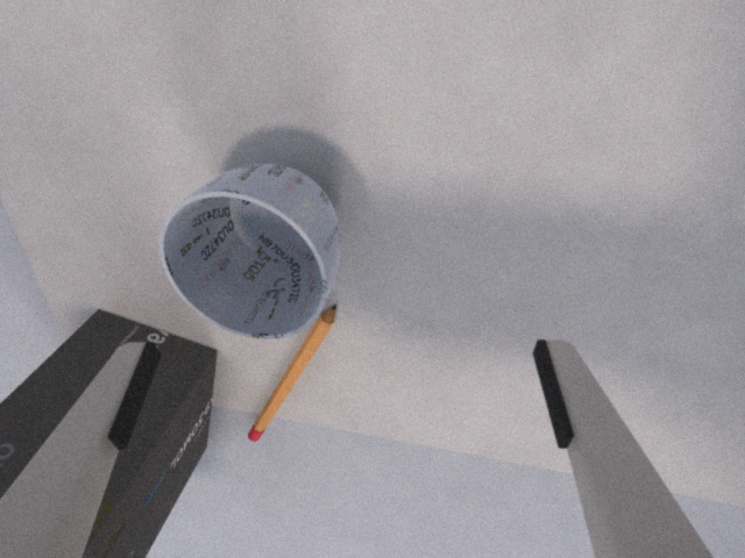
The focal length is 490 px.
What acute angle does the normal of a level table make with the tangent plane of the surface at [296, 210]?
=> roughly 1 deg
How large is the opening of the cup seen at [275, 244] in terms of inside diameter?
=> roughly 5.4 centimetres
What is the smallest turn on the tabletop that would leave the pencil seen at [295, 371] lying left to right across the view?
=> roughly 63 deg
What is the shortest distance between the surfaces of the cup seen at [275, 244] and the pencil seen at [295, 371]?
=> roughly 2.2 centimetres
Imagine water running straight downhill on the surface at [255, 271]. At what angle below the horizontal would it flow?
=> roughly 72 deg
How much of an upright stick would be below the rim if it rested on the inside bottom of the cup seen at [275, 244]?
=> roughly 3.6 centimetres
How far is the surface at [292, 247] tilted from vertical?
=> roughly 90 deg
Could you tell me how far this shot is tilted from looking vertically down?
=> roughly 37 deg
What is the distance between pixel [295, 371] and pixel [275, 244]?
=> roughly 7.1 centimetres
